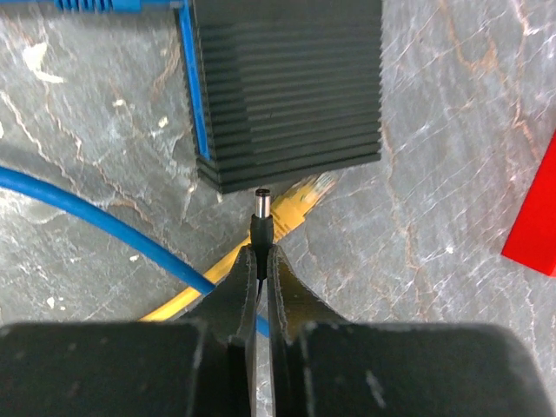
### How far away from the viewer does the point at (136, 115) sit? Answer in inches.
5.1

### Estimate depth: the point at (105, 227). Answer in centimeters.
12.7

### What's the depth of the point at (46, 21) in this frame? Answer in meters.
0.109

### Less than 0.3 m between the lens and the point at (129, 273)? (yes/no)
Yes

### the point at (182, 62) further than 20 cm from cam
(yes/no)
No

